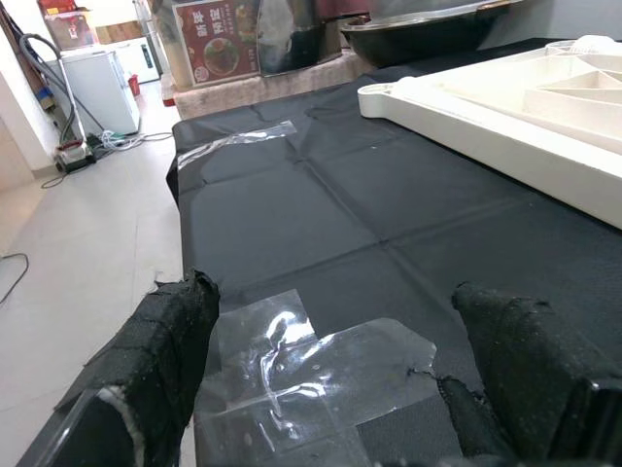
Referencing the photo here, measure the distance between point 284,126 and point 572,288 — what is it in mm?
461

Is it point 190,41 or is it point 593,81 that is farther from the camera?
point 190,41

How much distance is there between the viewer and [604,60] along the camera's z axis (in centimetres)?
55.9

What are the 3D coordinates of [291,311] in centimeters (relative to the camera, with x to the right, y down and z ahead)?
(-1.6, 5.0, 25.4)

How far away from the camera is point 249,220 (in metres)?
0.368

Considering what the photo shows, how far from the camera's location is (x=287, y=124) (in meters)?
0.611

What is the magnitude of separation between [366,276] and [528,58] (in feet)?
1.827

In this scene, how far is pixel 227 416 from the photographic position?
0.645 ft

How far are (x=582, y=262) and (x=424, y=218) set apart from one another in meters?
0.114

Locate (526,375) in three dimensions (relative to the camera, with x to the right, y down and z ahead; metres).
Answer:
(0.039, 0.026, 0.073)

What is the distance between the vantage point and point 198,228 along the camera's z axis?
371 millimetres

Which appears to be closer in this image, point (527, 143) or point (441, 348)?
point (441, 348)

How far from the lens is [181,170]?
516 millimetres

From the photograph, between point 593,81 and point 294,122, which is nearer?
point 593,81

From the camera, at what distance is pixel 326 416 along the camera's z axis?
0.617 ft

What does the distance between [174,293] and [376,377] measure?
144 millimetres

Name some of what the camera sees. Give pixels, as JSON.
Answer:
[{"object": "crumpled clear plastic wrapper", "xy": [302, 365]}]

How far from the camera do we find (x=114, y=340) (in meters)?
0.071
